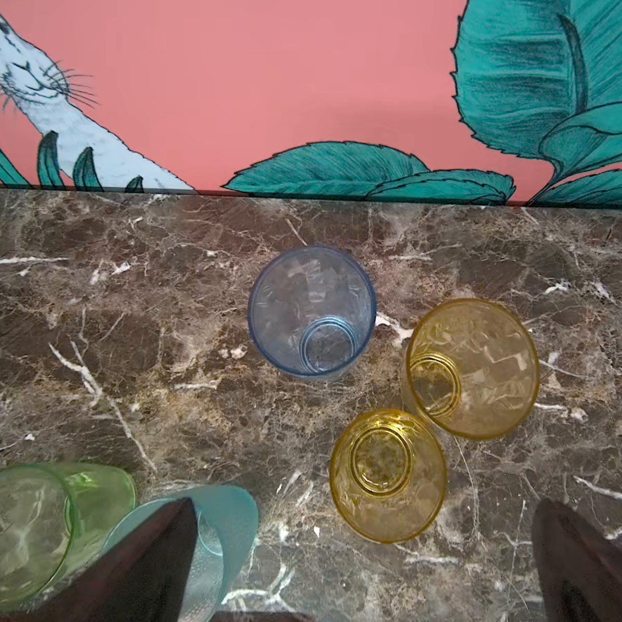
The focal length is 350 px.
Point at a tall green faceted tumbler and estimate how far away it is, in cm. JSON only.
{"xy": [18, 512], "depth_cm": 26.3}
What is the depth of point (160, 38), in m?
0.260
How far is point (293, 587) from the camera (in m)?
0.309
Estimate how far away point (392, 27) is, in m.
0.248
